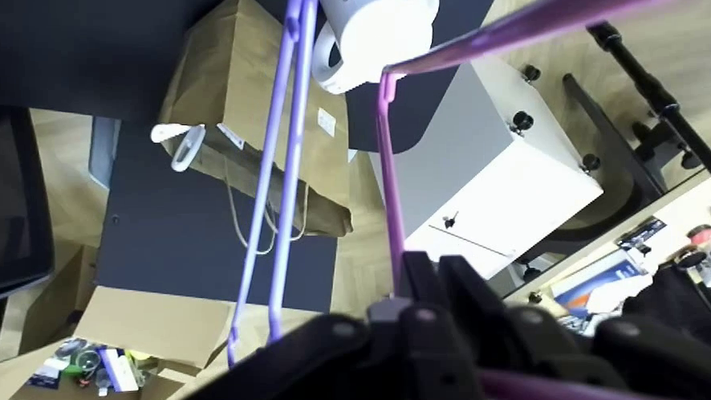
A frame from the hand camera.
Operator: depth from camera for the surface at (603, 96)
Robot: Approx. 223 centimeters.
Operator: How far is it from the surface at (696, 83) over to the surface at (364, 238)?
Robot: Approx. 140 centimeters.
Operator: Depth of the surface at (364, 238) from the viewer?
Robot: Approx. 255 centimeters.
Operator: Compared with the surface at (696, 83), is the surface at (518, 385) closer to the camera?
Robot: Yes.
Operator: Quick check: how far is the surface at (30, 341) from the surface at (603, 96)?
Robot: Approx. 241 centimeters.
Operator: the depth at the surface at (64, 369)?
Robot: Approx. 235 centimeters.
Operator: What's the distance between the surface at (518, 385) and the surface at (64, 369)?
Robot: Approx. 264 centimeters.
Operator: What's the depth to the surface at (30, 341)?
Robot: Approx. 230 centimeters.
